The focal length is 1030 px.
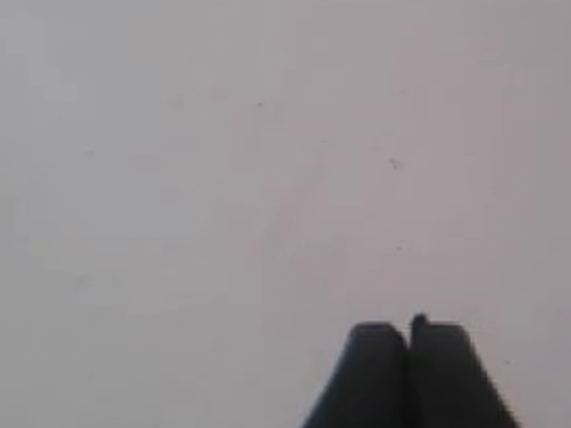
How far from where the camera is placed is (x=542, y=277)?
27.6cm

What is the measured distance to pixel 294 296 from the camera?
0.29 metres

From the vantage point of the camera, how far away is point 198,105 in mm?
341

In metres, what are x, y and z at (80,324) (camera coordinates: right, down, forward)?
(-0.056, 0.030, 0.296)

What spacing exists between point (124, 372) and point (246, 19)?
0.456ft

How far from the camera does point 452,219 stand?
293mm

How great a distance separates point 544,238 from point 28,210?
0.511 feet

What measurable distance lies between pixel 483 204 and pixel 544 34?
0.07m

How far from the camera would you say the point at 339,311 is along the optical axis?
282 mm

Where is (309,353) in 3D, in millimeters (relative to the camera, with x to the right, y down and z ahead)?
(7, 36, 276)

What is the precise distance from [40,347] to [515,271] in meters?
0.13

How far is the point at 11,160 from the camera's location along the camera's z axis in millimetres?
341

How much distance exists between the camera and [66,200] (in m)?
0.33

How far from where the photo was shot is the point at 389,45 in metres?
0.34

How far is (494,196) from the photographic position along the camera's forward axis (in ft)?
0.97

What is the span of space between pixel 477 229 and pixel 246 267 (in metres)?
0.07

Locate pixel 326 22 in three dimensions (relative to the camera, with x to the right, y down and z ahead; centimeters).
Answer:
(1.4, -6.7, 35.7)
